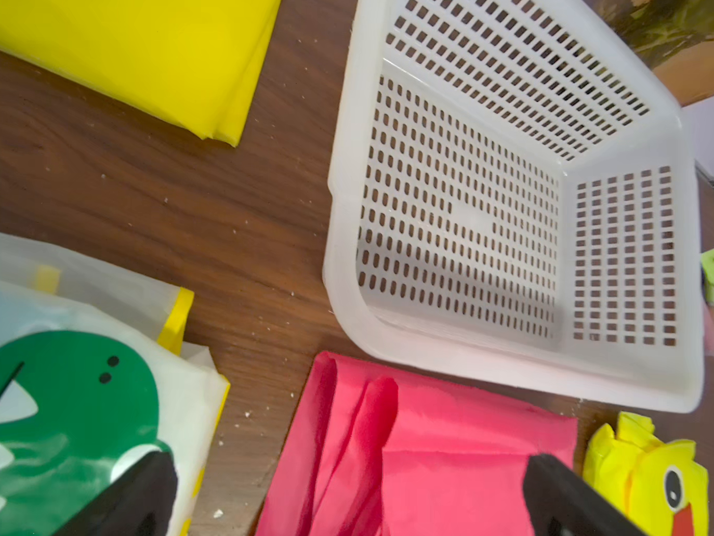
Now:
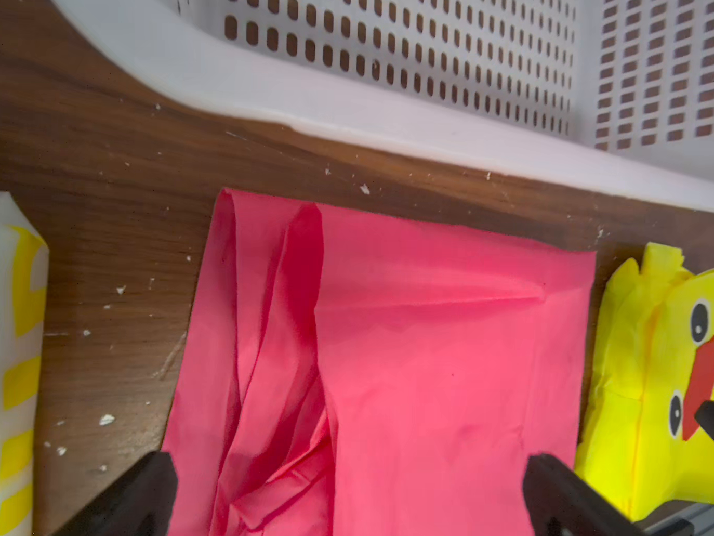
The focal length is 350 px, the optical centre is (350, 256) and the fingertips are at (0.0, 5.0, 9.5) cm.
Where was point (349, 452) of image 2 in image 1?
out of view
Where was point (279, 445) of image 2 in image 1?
out of view
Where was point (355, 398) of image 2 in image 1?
[402, 521]
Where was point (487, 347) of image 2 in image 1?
[494, 491]
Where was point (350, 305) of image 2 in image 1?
[404, 448]
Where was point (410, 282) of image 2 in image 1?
[445, 435]
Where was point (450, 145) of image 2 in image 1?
[485, 371]
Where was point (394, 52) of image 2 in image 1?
[436, 264]
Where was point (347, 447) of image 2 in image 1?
out of view
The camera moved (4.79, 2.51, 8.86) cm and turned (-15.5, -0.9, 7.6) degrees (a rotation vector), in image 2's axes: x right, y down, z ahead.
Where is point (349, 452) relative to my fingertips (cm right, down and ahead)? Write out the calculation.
Match in image 1: out of view, so can't triangulate
Depth by eye ≈ 16.0 cm
Right of the camera ≈ -0.1 cm
Down from the camera ≈ 8.3 cm
Offset = (right, down, depth) − fingertips = (-0.1, 8.3, 16.0) − (0.0, 5.0, 9.5) = (-0.1, 3.3, 6.5) cm
Between the fingers? no
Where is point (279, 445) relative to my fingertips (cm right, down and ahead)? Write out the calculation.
Match in image 1: out of view, so can't triangulate
Depth by eye ≈ 16.8 cm
Right of the camera ≈ -3.4 cm
Down from the camera ≈ 8.5 cm
Offset = (right, down, depth) − fingertips = (-3.4, 8.5, 16.8) − (0.0, 5.0, 9.5) = (-3.4, 3.5, 7.3) cm
Between the fingers? no
